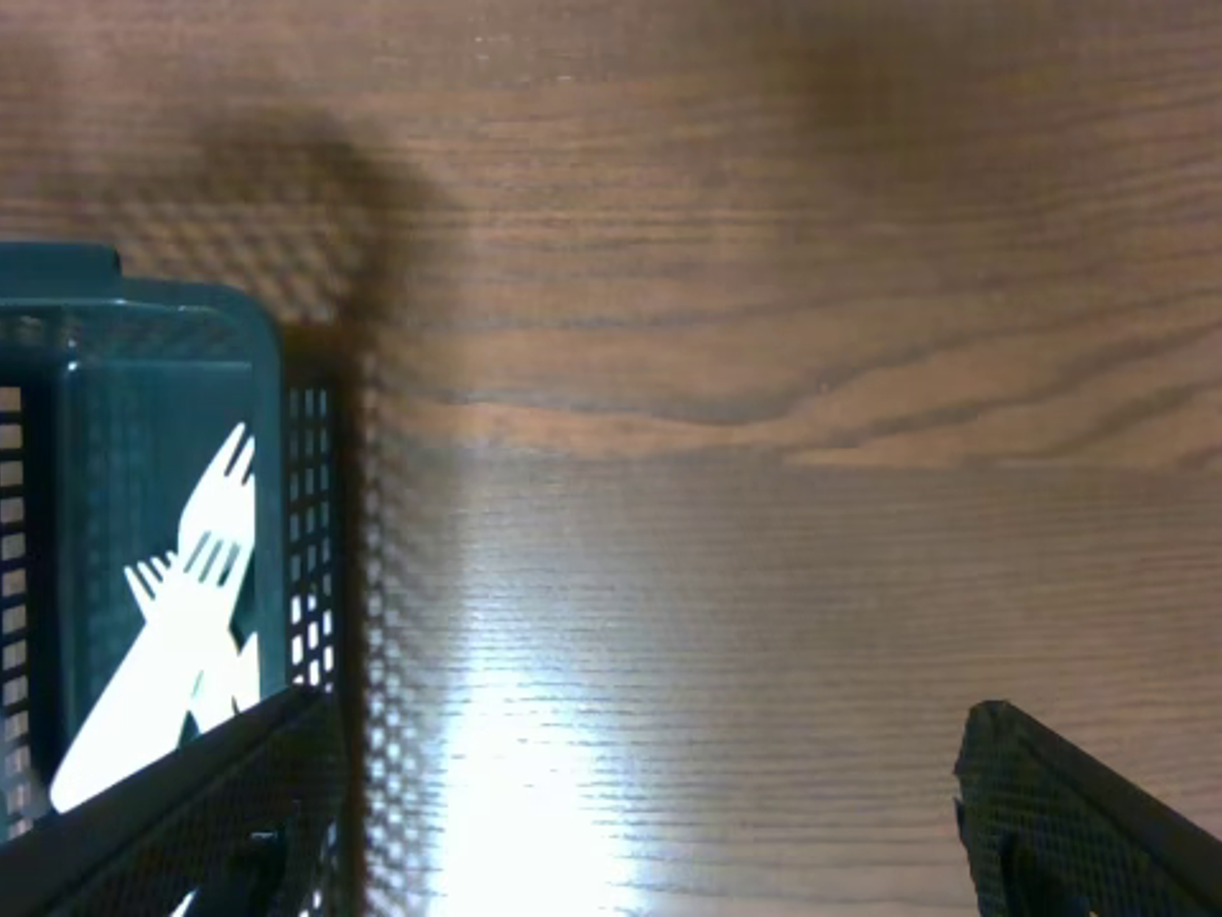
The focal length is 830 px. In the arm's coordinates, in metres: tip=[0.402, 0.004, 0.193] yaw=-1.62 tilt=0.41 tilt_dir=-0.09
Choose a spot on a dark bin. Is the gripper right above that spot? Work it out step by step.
Dark bin: at (54, 380)
Where the gripper would land: (636, 539)
Error right in the image: about -0.205 m
Error up in the image: about 0.055 m
Image right, in the arm's axes = (cos(yaw), sin(yaw)) = (cos(-1.62), sin(-1.62)) = (-0.049, -0.999)
Image up, in the arm's axes = (-sin(yaw), cos(yaw)) = (0.999, -0.049)
Move = error right * image right + error up * image up = -0.205 * (-0.049, -0.999) + 0.055 * (0.999, -0.049) = (0.065, 0.202) m
Target = tip + move = (0.402, 0.004) + (0.065, 0.202) = (0.467, 0.206) m
Length of the move = sqrt(0.065^2 + 0.202^2) = 0.212 m
Lined up (within 0.02 m)? 0.212 >= 0.02, so no
